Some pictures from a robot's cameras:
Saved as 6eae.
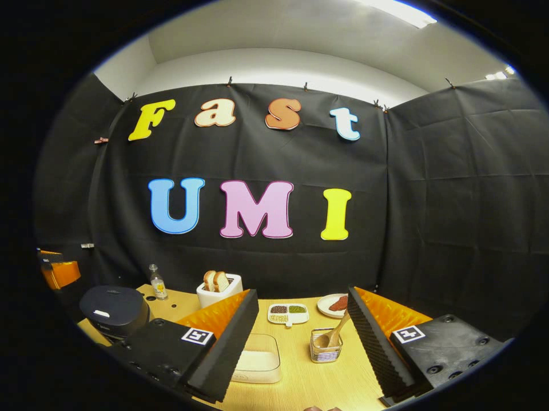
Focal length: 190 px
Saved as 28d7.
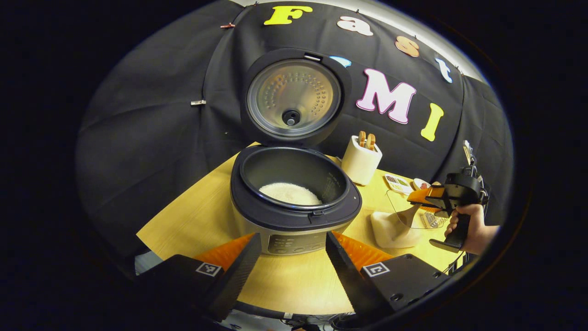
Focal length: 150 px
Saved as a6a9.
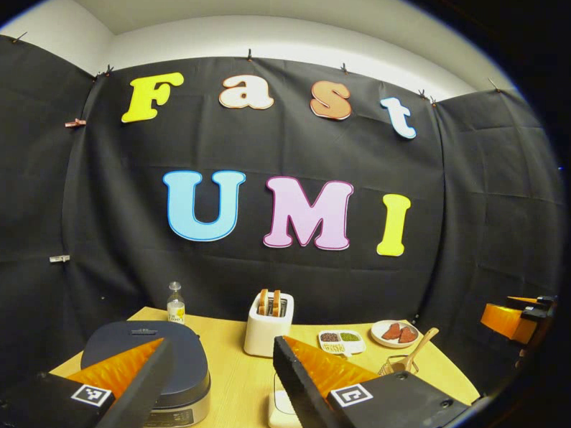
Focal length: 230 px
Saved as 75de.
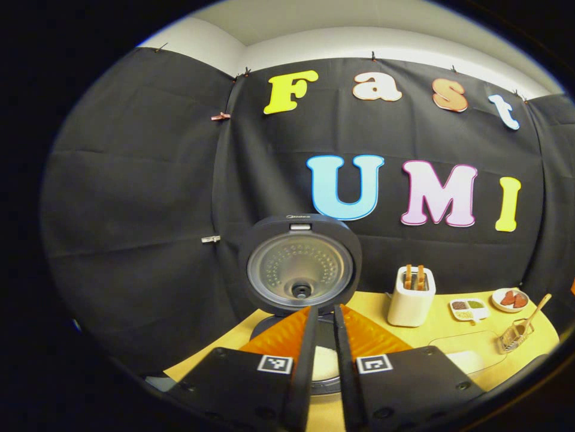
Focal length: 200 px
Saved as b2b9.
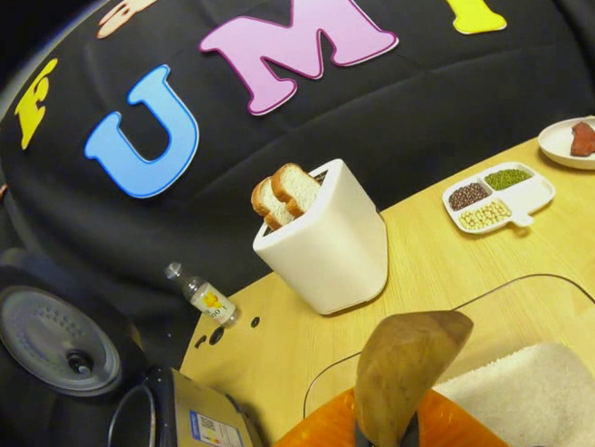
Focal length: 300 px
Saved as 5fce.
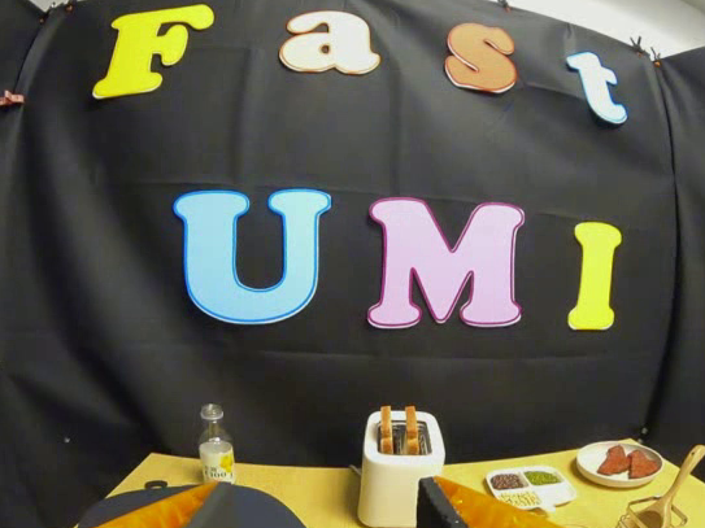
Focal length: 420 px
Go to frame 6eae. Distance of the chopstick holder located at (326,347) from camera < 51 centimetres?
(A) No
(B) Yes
(B)
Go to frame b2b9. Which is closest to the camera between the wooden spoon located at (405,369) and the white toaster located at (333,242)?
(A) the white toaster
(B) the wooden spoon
(B)
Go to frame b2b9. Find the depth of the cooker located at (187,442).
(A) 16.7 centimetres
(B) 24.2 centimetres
(A)
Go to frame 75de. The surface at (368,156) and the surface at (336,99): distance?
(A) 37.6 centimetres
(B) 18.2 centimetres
(A)
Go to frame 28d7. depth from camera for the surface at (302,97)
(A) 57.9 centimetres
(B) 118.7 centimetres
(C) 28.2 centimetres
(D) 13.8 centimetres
(C)
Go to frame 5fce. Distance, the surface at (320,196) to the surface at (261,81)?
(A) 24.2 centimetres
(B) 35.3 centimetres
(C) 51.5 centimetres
(B)
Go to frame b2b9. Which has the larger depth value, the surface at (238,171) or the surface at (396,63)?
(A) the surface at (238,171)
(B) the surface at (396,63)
(A)
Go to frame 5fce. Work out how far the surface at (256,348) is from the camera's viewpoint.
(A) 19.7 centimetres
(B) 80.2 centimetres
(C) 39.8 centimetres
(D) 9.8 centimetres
(B)
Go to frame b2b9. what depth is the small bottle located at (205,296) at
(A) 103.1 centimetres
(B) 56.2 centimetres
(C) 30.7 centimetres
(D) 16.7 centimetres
(B)
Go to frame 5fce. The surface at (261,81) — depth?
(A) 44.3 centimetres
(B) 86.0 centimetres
(B)
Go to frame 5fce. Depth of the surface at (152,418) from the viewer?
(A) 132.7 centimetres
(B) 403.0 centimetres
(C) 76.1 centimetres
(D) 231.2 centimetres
(C)
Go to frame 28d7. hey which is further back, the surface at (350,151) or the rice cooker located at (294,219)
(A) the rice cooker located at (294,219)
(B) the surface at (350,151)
(B)
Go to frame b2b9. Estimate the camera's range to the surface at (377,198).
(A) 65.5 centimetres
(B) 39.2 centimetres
(A)
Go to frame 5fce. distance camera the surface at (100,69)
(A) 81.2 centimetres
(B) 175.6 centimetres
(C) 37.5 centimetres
(A)
